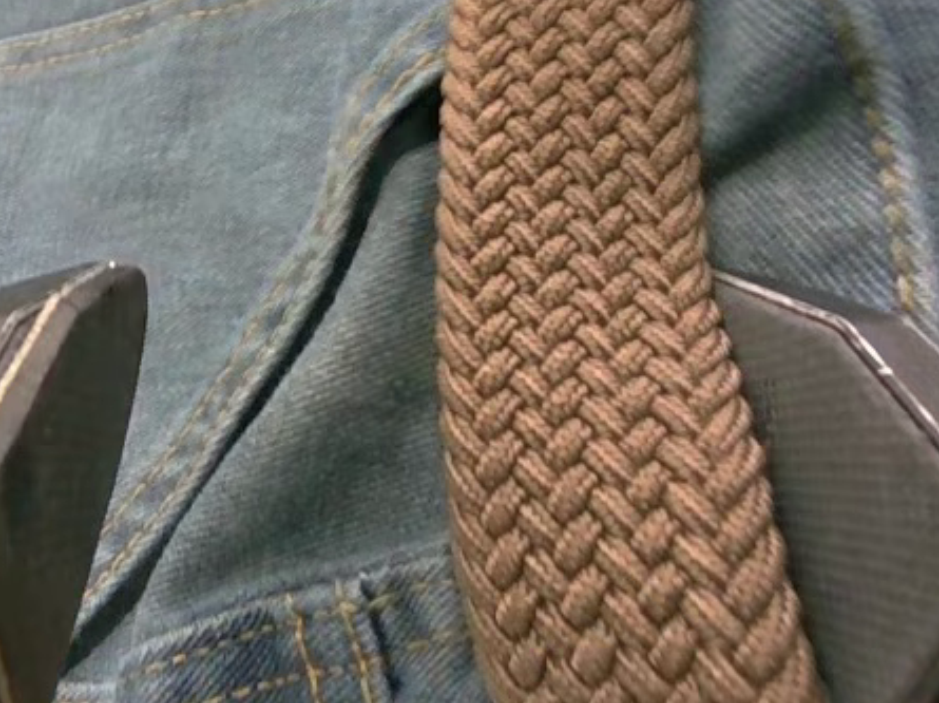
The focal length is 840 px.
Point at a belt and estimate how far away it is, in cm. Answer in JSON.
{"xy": [591, 321], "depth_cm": 8.7}
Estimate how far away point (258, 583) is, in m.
0.108
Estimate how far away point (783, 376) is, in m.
0.090
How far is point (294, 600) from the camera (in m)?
0.103
